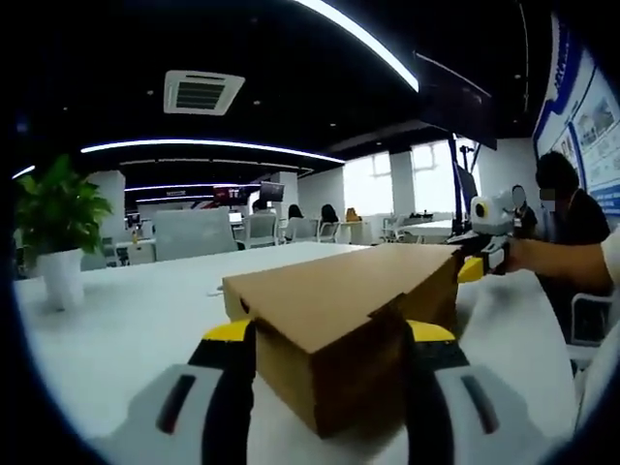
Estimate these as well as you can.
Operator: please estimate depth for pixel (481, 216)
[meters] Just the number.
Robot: 0.261
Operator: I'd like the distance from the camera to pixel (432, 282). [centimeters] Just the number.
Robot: 16.5
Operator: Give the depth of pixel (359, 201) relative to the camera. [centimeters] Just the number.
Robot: 592.3
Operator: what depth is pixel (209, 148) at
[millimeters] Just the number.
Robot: 3930
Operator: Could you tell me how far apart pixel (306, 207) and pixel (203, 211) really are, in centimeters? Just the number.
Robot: 604.3
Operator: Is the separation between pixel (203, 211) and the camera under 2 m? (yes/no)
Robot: Yes
